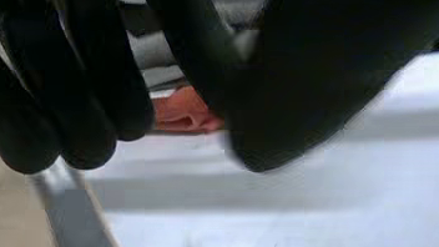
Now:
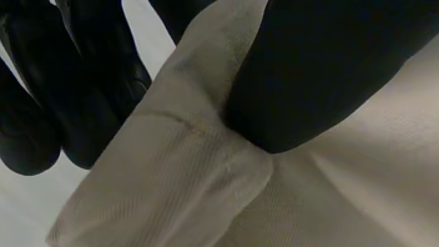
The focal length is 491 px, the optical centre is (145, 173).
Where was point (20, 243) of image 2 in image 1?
out of view
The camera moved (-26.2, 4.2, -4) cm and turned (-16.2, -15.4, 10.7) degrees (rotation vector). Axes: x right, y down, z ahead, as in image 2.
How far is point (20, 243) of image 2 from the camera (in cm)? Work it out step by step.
Match in image 1: out of view, so can't triangulate
Depth by eye ≈ 63.6 cm
